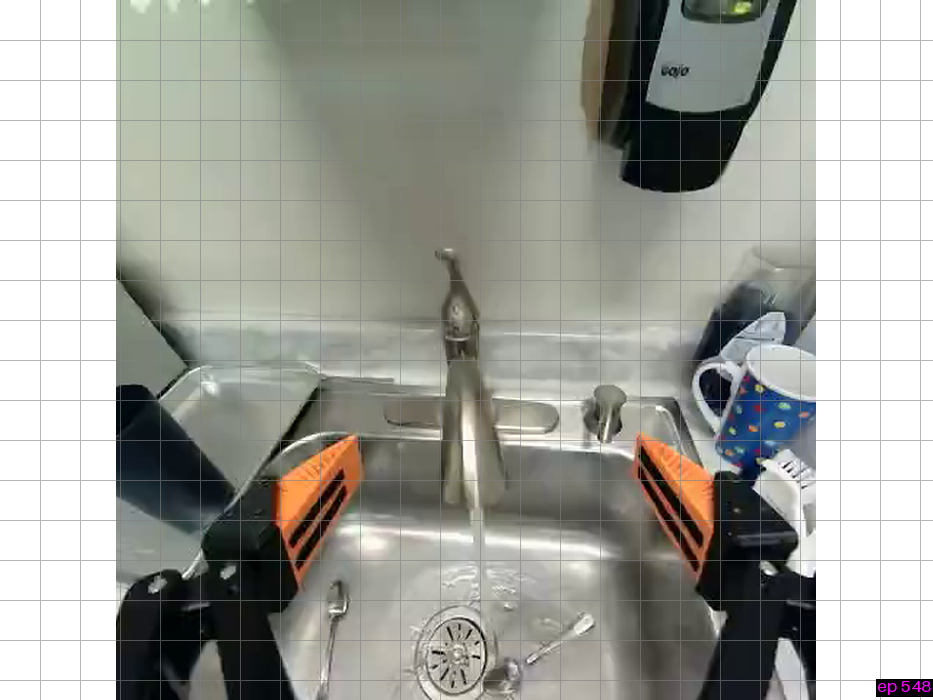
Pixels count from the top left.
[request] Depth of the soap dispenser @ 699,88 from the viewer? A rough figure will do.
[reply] Around 26 cm
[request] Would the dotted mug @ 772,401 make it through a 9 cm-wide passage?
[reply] No
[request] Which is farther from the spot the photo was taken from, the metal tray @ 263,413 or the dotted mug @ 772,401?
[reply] The metal tray
